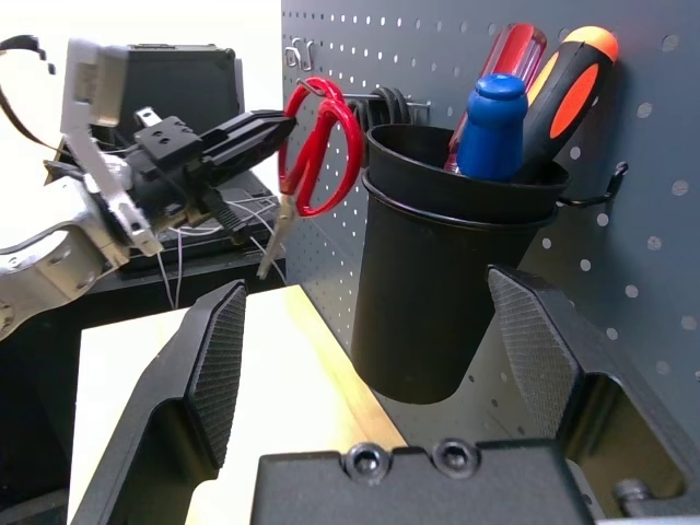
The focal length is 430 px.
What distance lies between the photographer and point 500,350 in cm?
32.1

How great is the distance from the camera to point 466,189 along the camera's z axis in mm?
214

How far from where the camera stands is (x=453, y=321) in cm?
26.1

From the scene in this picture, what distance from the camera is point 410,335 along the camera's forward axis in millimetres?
271

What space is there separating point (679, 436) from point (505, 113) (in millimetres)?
181

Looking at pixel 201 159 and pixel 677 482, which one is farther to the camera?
pixel 201 159

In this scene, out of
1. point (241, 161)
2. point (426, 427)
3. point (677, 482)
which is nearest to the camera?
point (677, 482)

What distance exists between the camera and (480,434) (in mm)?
363

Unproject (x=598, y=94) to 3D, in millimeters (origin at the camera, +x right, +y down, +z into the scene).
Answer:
(135, -89, 227)

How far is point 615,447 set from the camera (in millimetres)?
78

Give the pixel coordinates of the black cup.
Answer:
(448, 275)

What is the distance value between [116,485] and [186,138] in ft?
0.815

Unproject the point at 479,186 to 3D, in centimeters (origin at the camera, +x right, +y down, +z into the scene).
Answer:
(6.6, -3.7, 21.1)

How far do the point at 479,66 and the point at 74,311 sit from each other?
0.758 metres

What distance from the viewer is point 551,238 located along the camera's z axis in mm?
268

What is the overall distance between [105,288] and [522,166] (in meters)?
0.743

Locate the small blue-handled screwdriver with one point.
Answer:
(492, 121)

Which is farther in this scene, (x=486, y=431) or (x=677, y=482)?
(x=486, y=431)

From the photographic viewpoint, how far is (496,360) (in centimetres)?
32.7
